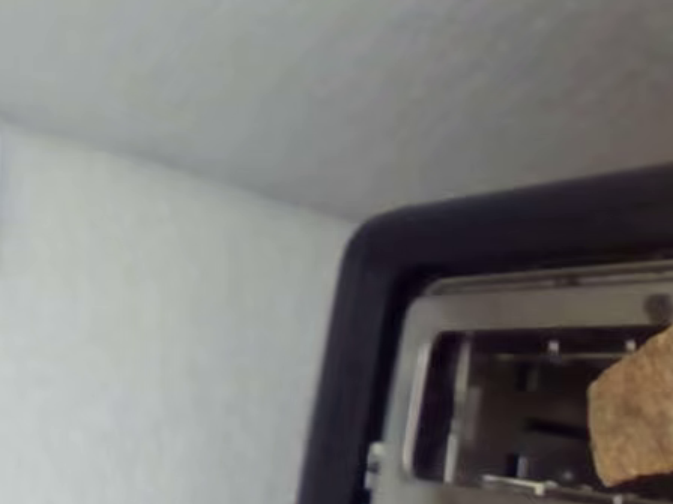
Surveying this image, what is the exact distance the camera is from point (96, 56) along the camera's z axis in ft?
1.557

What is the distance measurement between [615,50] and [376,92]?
106mm

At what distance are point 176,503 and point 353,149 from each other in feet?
0.628

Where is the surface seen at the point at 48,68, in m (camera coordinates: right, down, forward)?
(-0.126, -0.081, 0.480)

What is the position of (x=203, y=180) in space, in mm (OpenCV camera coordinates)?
(-69, -37, 571)

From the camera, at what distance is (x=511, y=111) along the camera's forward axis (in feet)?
1.753

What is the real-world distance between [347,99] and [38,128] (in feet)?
0.478

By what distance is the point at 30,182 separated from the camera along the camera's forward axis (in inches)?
20.45

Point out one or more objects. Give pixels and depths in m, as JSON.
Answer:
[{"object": "foam wall", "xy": [87, 470], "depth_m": 0.476}]

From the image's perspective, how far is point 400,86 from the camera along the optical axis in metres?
0.511

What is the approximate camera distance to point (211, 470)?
51.3 centimetres

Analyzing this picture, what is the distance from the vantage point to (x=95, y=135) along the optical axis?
52.0 centimetres

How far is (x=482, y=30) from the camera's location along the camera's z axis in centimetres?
48.2

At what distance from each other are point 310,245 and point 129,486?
6.78 inches

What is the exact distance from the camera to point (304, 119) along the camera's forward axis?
52.4cm
